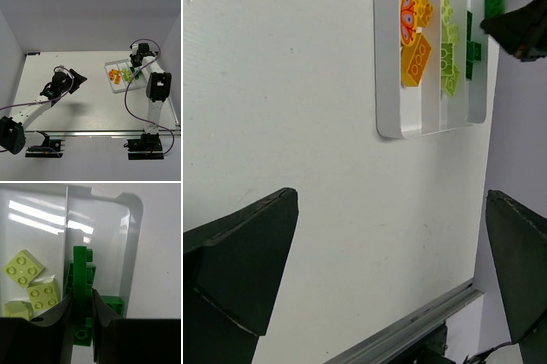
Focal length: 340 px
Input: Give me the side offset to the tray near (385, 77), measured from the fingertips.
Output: Approximately 1.7 centimeters to the left.
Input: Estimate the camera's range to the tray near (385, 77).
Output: Somewhere near 40.8 centimeters.
